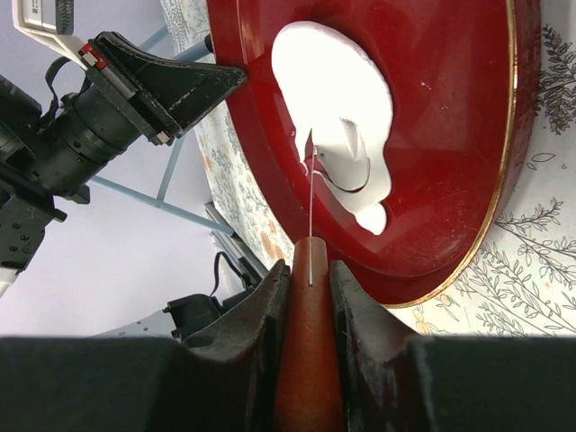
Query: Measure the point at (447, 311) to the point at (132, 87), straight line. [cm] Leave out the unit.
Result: 29.6
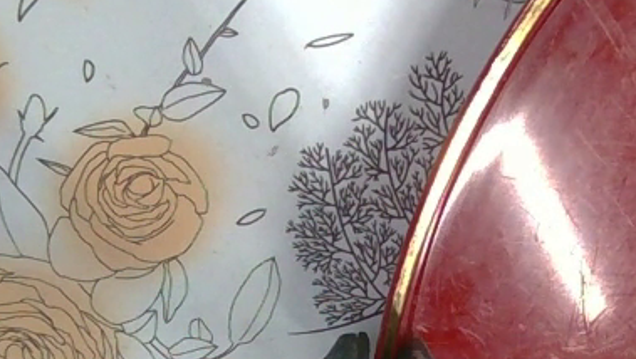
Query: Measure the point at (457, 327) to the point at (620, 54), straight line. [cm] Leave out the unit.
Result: 6.1
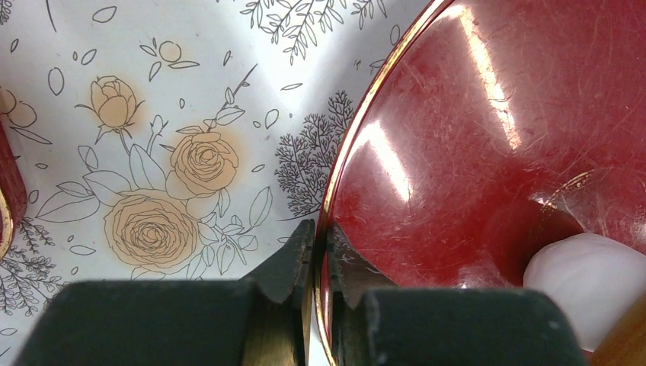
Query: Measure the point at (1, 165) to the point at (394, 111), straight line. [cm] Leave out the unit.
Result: 14.8
